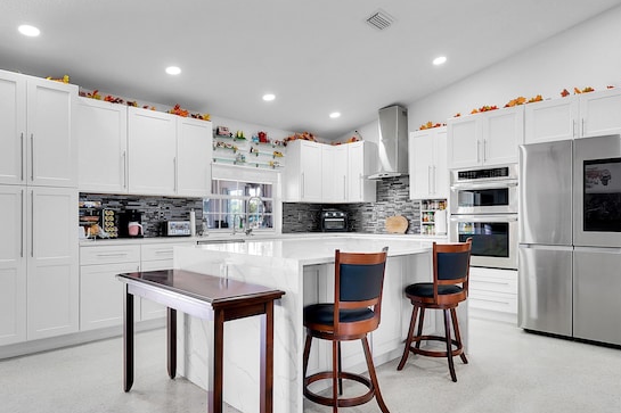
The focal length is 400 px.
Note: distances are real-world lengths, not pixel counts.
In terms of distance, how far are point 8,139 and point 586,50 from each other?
5.91m

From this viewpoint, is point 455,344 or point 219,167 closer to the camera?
point 455,344

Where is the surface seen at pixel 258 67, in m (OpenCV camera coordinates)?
(-0.58, -1.55, 4.53)

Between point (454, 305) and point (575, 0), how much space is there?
3.50 meters

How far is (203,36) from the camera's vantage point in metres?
3.81

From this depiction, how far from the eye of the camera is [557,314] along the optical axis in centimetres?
392

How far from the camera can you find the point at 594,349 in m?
3.61

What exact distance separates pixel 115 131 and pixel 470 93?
14.8 feet

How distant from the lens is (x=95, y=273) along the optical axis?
3882 mm

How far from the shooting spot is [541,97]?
4742 millimetres

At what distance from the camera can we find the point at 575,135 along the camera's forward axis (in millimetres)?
4081

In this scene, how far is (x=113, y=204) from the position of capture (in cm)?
459

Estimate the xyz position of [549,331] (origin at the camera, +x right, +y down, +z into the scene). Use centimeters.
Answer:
(237, 124, 397)

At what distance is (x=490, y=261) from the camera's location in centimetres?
459

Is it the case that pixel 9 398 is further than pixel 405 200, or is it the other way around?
pixel 405 200

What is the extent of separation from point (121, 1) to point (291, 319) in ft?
9.14

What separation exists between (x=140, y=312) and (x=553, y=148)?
448 centimetres

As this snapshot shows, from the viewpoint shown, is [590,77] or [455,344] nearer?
[455,344]

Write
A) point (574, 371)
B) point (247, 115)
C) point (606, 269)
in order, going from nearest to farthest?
point (574, 371) → point (606, 269) → point (247, 115)

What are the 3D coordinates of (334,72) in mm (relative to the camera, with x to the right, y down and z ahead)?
(289, -1624, 4924)

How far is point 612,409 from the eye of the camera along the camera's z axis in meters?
2.43

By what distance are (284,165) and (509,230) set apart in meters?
3.44

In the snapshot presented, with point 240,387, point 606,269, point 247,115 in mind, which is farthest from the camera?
point 247,115
